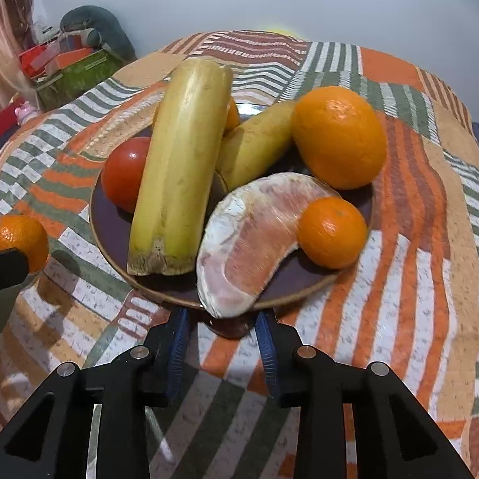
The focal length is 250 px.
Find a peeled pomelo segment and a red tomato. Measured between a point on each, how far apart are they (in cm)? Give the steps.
Peeled pomelo segment: pixel (252, 227), depth ≈ 11.3 cm
Red tomato: pixel (121, 175), depth ≈ 12.3 cm
Offset across the image ≈ 7.5 cm
Depth offset = 12.3 − 11.3 = 1.0 cm
Distance = √(offset across the image² + depth offset²) = √(7.5² + 1.0²) = 7.6 cm
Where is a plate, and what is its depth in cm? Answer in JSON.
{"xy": [299, 278], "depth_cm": 11.0}
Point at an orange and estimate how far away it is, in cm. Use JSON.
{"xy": [336, 128], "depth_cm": 11.0}
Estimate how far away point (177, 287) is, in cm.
11.1
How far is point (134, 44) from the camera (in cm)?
105.2
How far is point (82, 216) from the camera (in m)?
0.16
